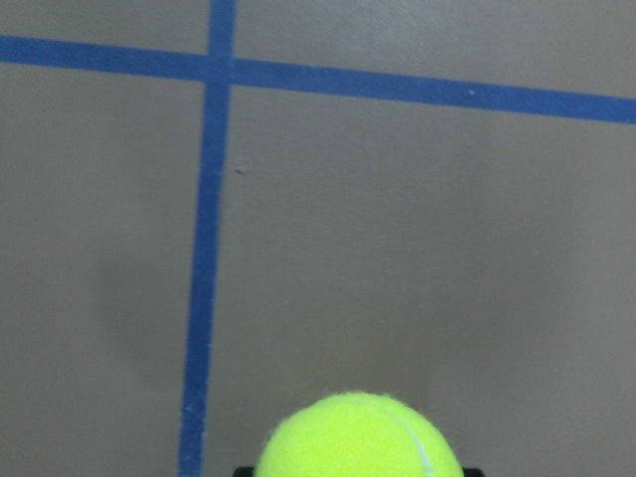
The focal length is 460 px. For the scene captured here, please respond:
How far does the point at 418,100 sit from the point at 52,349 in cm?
18.8

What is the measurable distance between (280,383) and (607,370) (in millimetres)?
143

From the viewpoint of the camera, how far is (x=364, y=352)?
7.77 inches

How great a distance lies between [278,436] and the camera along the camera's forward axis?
0.436ft

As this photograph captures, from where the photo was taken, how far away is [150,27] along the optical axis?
189mm

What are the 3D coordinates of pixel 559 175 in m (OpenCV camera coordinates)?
(0.103, -0.026, 0.195)

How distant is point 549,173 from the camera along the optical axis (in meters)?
0.195

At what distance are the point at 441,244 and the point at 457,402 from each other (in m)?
0.069

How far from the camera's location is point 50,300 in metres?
0.194

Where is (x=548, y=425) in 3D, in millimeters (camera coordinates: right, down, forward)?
(101, 83, 200)

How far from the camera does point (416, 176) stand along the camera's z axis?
0.638 feet

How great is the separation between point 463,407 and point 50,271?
18.6 centimetres

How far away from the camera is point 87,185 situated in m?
0.192

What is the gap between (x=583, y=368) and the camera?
0.655 feet

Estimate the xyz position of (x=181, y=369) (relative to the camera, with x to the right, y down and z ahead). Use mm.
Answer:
(-58, 57, 196)

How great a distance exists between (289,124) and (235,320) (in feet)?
0.282

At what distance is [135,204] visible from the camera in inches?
7.58
